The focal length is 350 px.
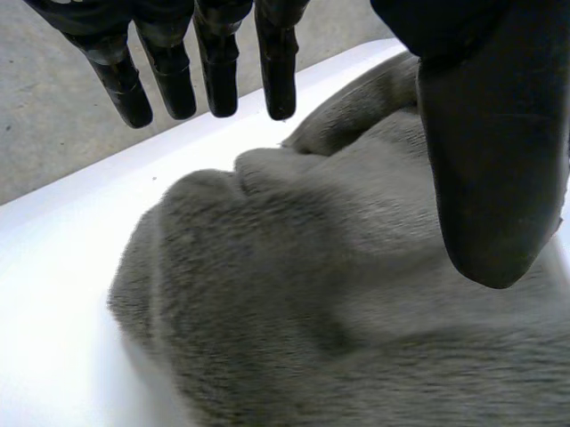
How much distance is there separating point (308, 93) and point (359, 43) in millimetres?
381

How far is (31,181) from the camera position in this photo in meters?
0.57

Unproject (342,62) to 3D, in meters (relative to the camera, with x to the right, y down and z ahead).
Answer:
(0.138, -0.375, 0.846)

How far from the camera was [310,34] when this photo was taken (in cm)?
84.9

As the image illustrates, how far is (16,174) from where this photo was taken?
55.4 centimetres

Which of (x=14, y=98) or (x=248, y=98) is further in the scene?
(x=248, y=98)

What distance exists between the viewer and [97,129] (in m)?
0.61

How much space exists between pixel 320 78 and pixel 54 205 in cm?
57.1

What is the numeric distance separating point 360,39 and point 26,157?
839 millimetres

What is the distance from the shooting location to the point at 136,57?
620 millimetres

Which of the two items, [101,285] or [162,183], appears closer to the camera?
[101,285]

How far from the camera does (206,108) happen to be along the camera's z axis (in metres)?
0.72

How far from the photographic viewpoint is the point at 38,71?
53.8 cm

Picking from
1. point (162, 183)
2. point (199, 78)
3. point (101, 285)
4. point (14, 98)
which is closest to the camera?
point (101, 285)

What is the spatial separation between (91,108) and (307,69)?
0.50m

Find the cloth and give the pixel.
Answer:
(339,303)

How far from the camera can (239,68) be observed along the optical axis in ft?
2.47

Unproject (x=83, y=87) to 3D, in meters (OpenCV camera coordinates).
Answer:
(-0.340, -0.217, 0.581)
